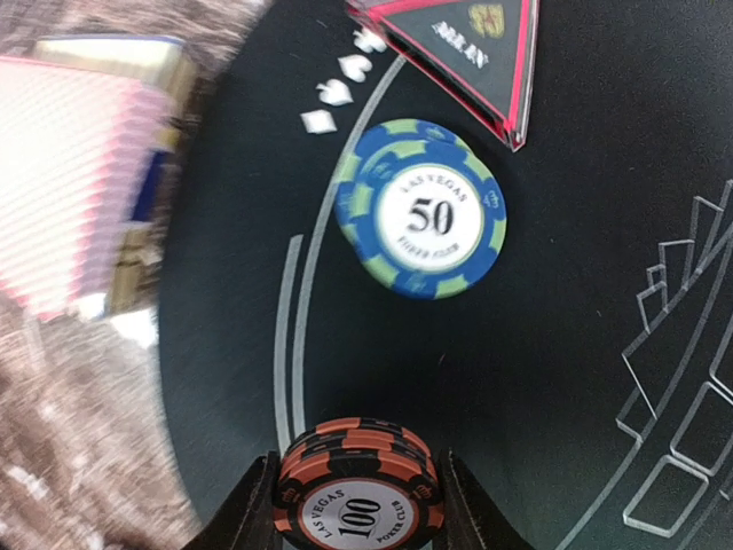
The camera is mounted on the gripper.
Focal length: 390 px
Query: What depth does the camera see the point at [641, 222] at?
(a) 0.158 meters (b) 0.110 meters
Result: b
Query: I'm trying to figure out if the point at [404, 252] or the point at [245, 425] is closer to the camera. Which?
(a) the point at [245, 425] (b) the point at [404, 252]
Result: b
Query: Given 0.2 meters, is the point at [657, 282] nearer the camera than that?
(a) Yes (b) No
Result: a
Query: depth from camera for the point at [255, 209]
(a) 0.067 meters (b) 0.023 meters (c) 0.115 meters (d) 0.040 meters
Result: c
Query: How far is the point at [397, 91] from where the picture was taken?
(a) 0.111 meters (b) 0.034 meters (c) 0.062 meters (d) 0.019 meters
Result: a
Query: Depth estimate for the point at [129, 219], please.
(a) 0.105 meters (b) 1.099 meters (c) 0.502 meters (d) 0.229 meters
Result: a
